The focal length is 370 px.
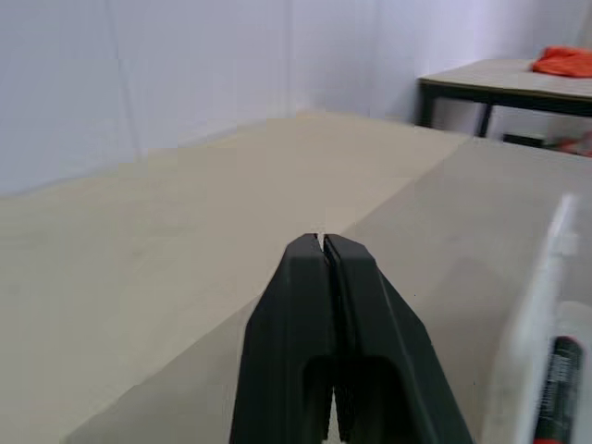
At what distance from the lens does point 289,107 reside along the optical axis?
2.899 feet

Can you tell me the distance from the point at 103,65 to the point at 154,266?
372mm

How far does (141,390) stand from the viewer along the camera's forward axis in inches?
8.93

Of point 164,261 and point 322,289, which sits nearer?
point 322,289

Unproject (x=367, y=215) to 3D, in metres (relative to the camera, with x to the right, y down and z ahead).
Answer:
(0.089, -0.010, 0.442)

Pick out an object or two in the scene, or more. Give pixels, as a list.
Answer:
- orange cloth [563,62]

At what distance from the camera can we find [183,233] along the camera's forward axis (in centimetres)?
39.9

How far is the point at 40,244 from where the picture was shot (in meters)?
0.377

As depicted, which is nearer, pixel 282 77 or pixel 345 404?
pixel 345 404

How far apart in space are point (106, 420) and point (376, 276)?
0.212m

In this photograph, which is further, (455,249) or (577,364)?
(455,249)

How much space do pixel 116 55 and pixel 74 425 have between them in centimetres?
52.4

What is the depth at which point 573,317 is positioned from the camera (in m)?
0.275

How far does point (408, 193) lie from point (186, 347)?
0.359 m

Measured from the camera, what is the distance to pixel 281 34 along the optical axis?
79.4cm

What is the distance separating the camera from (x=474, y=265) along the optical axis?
346 mm

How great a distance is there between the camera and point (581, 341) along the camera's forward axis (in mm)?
256

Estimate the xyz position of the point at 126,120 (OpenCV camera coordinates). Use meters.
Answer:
(-0.274, -0.169, 0.594)
